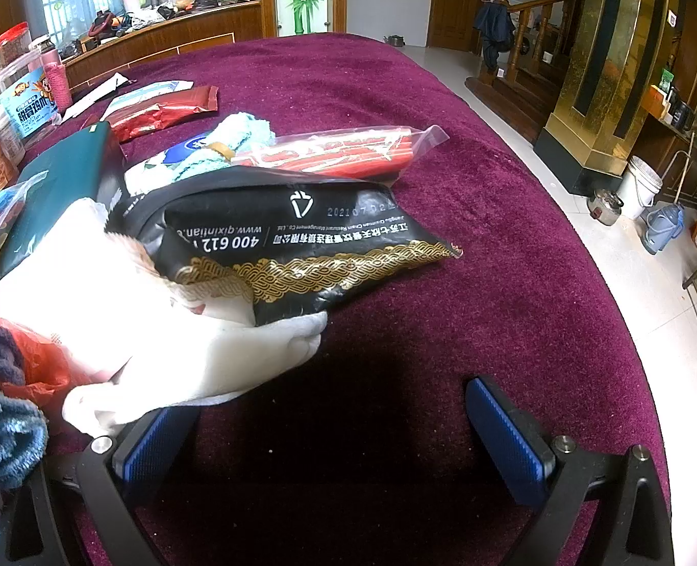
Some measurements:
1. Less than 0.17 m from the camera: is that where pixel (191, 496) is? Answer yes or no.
Yes
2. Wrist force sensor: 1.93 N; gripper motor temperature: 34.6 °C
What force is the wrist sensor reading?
1.93 N
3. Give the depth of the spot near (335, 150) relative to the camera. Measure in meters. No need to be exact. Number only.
0.12
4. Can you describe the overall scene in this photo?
A gripper reaches over a table covered in dark purple-red velvety cloth. Assorted packets, cloths and containers are piled on the left side, including a black package with a gold pattern. Behind the table is a room with a pale tiled floor, wooden steps and a gold and black pillar.
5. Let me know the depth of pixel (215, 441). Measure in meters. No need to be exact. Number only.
0.09
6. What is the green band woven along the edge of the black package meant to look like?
The patterned band on the black package is gold, not green, and it looks like a woven or braided design.
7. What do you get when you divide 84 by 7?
12
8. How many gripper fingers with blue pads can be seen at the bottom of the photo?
Two
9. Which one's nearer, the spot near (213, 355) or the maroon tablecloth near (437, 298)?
spot near (213, 355)
